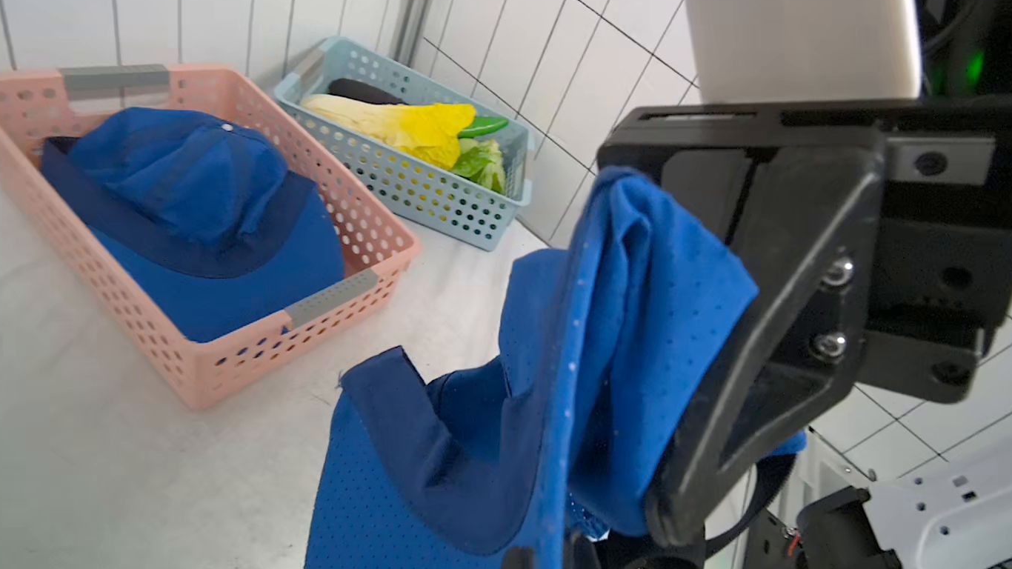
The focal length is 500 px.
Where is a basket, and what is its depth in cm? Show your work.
Position in the image: (18, 104)
Endpoints: (87, 68), (318, 342)
Size in pixels = √((318 - 87)² + (342 - 68)²) = 358 px
Actual size ≈ 28.6 cm
Depth = focal length × actual size / size in pixels = 500 × 28.6 / 358 = 39.9 cm
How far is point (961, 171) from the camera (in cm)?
10.6
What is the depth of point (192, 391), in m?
0.343
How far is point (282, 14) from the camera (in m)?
0.593
